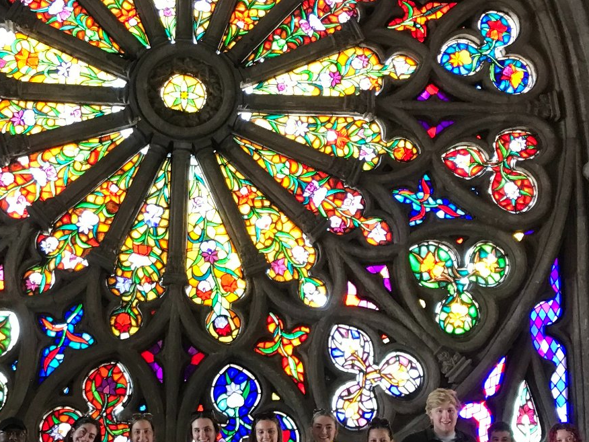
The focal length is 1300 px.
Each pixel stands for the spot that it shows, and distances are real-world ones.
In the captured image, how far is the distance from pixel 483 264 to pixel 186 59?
2.93 meters

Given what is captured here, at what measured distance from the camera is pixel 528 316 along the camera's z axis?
33.3ft

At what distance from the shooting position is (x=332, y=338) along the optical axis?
1013cm

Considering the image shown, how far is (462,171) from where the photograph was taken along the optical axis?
35.1 ft

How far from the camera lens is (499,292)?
10.3 m

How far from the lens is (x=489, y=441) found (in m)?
7.65

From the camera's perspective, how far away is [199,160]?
10522 millimetres

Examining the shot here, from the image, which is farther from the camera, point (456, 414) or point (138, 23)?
point (138, 23)

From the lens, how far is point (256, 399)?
391 inches

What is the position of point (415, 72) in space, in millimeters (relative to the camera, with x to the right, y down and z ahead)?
(1003, -1231, 10881)

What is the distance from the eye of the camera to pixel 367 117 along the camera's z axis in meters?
10.7

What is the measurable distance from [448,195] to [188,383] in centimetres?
260

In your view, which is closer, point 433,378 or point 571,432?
point 571,432

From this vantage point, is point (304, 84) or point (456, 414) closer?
point (456, 414)

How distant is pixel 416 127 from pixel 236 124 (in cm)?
147

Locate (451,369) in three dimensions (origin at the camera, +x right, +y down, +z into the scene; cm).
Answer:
(120, 114, 996)

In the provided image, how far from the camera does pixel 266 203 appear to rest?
1055 centimetres

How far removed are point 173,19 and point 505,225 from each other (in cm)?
324

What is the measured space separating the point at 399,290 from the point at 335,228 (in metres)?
0.73

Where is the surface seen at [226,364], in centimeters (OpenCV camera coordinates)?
(-53, 111, 994)

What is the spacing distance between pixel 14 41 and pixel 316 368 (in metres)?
3.63
